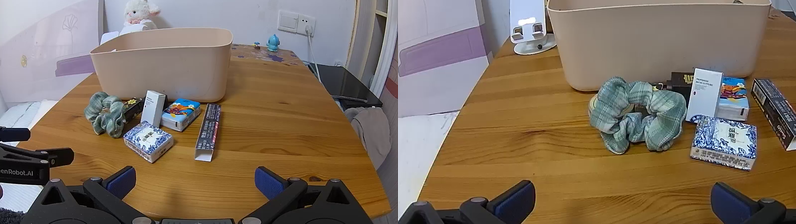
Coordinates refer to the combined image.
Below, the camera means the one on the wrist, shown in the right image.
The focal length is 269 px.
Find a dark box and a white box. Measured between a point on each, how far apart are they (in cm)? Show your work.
Dark box: at (683, 83), depth ≈ 31.1 cm
White box: at (704, 96), depth ≈ 28.3 cm
Gap across the image ≈ 2.5 cm
Depth gap = 31.1 − 28.3 = 2.8 cm
Total distance = √(gap across the image² + depth gap²) = √(2.5² + 2.8²) = 3.8 cm
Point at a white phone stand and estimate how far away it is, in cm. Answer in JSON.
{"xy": [527, 20], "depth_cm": 43.8}
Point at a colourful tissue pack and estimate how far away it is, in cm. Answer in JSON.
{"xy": [733, 99], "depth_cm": 29.5}
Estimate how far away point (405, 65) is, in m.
0.666
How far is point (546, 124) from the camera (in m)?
0.317
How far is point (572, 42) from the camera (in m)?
0.297
